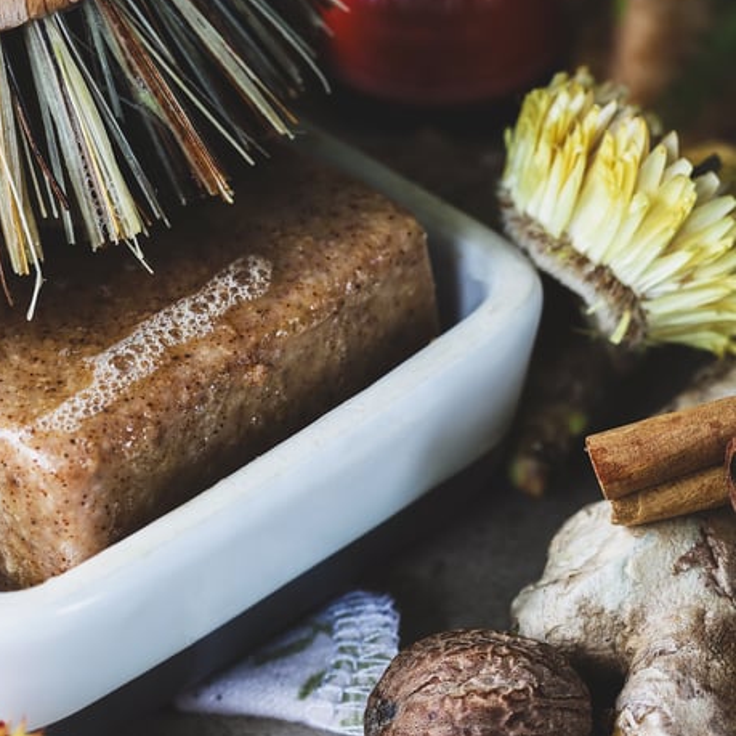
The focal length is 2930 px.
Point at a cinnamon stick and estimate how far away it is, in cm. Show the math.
Location: (671, 497)
Edges: (611, 515), (725, 483)
Span in the image = √((725 - 611)² + (515 - 483)²) = 118 px
Actual span ≈ 1.3 cm
Depth = focal length × actual span / span in the image = 2930 × 1.3 / 118 = 32.3 cm
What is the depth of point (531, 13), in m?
0.403
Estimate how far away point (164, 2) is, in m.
0.309
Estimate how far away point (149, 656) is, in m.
0.303
